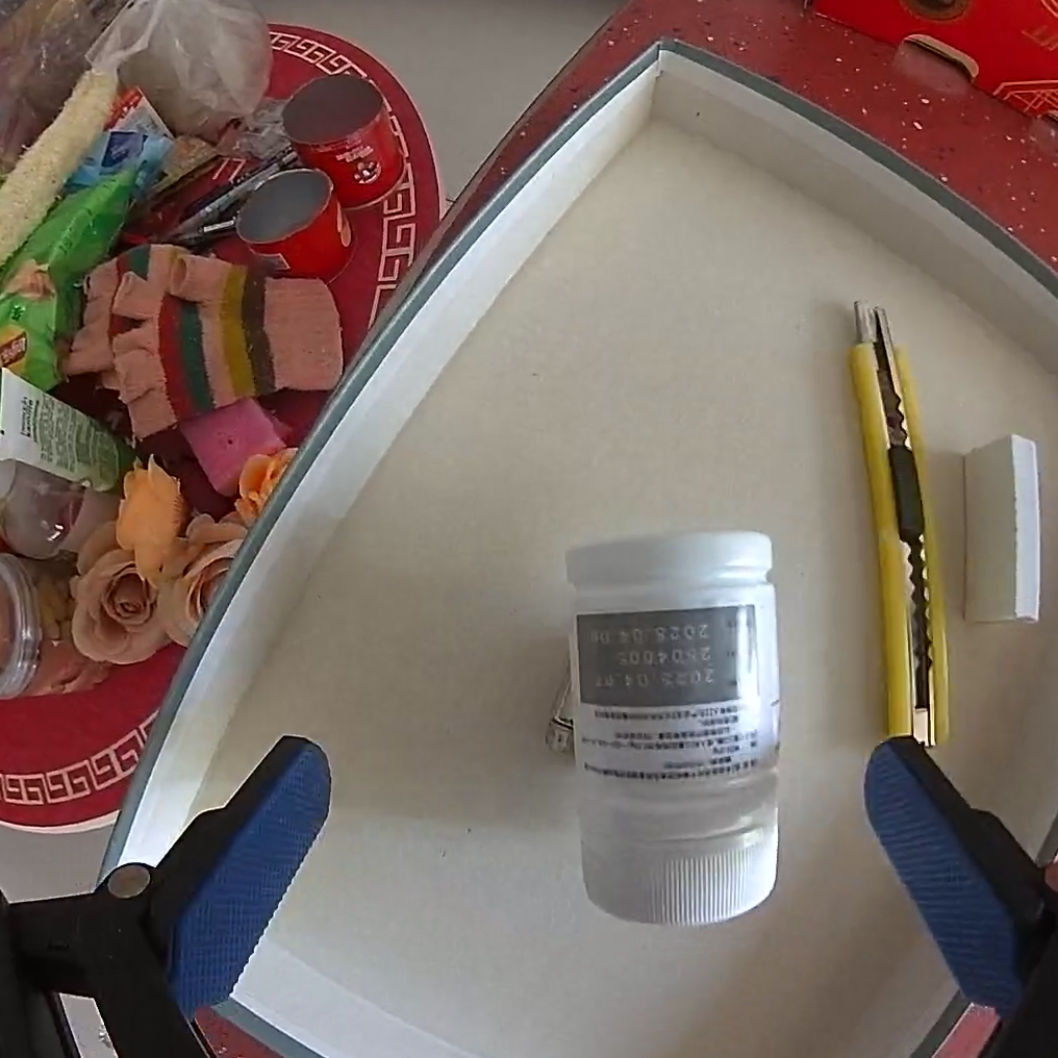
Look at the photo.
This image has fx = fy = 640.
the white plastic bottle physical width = 1.4 inches
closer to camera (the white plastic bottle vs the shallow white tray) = the white plastic bottle
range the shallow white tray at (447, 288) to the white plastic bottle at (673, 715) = 4.2 inches
